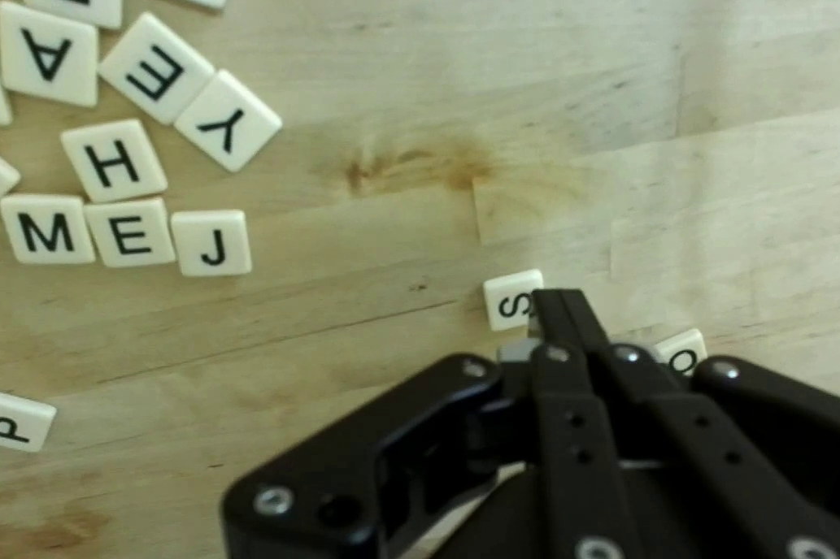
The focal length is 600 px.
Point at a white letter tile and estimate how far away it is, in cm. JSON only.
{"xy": [154, 68], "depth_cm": 13.7}
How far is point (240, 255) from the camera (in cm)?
16.5
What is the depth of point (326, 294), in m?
0.18
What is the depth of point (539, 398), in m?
0.10
